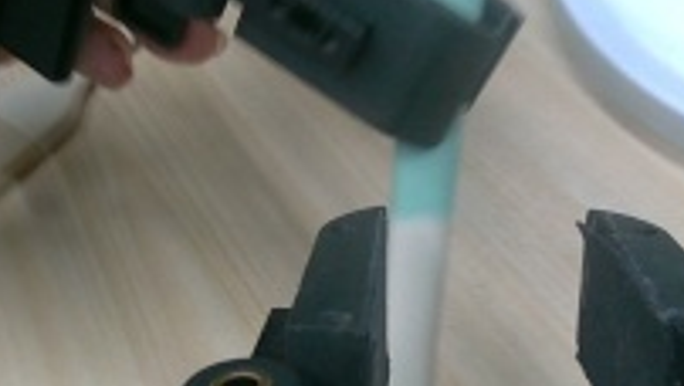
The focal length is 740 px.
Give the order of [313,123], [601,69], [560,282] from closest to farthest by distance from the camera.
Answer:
[560,282]
[601,69]
[313,123]

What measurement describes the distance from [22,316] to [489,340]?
0.129m

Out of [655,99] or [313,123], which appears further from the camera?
[313,123]

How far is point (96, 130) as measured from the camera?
0.250 m

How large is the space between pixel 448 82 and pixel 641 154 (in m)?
0.100

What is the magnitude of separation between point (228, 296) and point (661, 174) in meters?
0.121

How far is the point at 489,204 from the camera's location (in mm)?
197

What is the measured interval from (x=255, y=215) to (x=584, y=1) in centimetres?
11.7

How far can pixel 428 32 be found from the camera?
0.115m

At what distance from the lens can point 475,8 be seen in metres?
0.129

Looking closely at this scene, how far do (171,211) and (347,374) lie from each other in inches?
6.22

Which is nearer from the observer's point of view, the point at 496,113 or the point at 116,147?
the point at 496,113

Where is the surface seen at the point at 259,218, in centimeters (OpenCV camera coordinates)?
(-2.3, 0.7, 21.3)

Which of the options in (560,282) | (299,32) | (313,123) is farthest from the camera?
(313,123)

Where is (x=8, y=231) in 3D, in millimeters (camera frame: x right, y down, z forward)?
(-99, 12, 233)

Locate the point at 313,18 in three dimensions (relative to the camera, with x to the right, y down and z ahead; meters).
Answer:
(-0.004, -0.029, 0.124)

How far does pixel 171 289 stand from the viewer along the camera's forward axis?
206mm

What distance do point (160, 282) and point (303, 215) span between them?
4.3cm

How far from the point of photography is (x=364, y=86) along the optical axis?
0.404ft

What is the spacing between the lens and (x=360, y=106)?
4.91 inches

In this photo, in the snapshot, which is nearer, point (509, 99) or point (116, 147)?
point (509, 99)

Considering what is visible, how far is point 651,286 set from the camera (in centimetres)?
7.0

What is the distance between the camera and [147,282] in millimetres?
209
